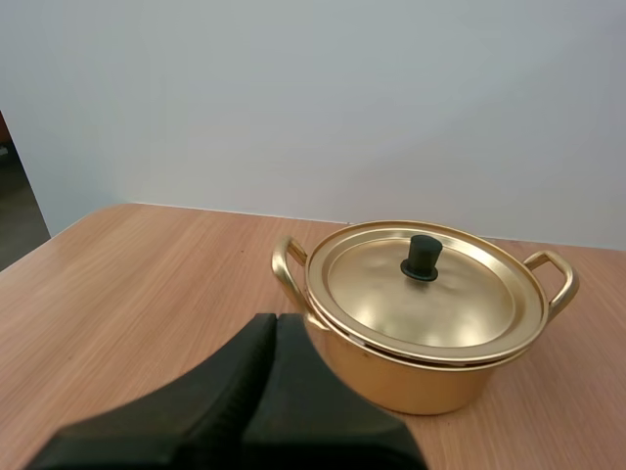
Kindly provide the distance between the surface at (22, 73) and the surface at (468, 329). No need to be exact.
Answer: Close to 56 cm.
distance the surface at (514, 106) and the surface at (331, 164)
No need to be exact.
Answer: Just about 21 cm.
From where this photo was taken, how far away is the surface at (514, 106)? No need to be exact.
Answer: 41 cm from the camera.
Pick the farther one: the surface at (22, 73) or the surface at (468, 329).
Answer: Looks like the surface at (22, 73).
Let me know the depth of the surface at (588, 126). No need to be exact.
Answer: Depth: 41 cm.
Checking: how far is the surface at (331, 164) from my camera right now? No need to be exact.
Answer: Close to 47 cm.
